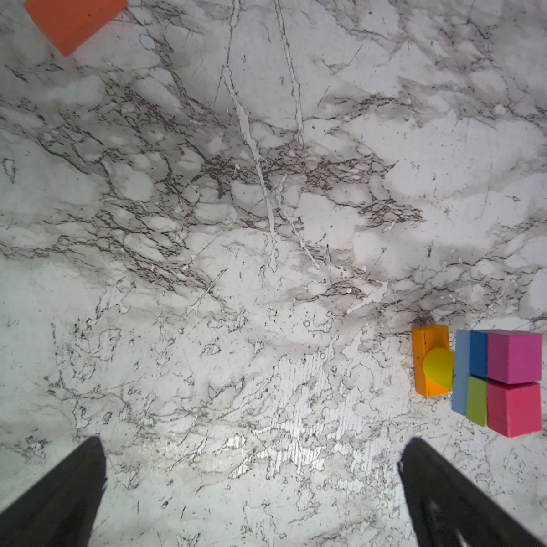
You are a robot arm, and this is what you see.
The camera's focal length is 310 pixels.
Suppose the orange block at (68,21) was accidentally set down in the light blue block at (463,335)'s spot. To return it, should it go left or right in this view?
left
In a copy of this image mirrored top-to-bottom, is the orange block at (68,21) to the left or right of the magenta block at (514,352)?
left
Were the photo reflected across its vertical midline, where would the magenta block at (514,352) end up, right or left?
left
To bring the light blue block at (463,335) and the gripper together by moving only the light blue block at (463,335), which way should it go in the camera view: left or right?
left
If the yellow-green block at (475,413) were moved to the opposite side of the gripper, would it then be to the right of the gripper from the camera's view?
no
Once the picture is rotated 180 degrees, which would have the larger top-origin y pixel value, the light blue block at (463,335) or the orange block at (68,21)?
the orange block
